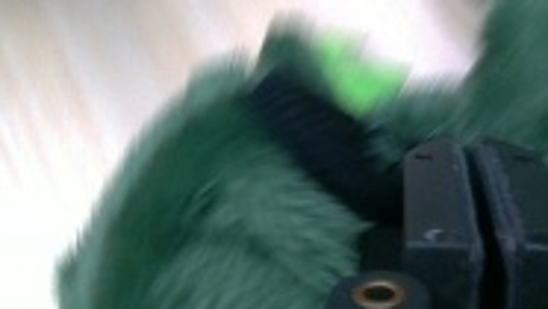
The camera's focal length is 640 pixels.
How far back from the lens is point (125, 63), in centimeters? Approx. 18.3 cm
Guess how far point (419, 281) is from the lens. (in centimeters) Approx. 7.4 cm
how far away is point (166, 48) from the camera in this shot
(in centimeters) Approx. 18.2 cm
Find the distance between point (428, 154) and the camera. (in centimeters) Approx. 9.4 cm
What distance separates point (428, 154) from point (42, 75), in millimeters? Approx. 126 mm
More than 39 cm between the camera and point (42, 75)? No
